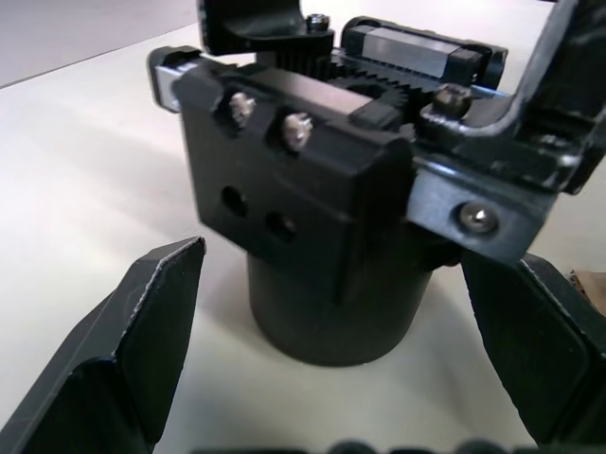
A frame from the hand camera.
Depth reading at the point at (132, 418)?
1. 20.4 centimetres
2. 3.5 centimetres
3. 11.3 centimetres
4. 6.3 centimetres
4

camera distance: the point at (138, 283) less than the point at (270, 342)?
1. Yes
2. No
1

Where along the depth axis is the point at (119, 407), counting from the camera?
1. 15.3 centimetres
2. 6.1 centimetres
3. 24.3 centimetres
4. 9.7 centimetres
2

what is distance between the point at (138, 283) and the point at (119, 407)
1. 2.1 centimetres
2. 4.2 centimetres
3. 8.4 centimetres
1

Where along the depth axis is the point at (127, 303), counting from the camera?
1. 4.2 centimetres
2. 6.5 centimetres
2

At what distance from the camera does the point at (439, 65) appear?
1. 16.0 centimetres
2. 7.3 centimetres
2

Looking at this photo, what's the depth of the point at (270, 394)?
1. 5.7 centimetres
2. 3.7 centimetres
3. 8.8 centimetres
3

